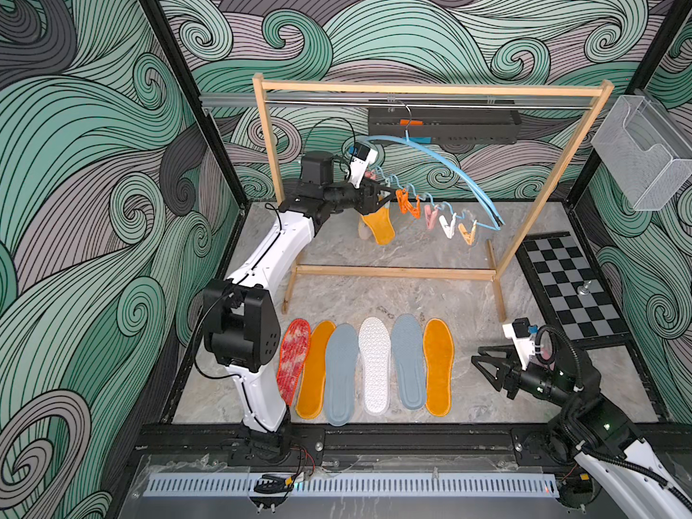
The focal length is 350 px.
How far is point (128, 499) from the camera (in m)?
0.697
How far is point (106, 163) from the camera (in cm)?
68.5
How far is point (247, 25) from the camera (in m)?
0.831
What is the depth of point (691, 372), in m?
0.793
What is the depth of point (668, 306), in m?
0.861
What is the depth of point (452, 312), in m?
0.970
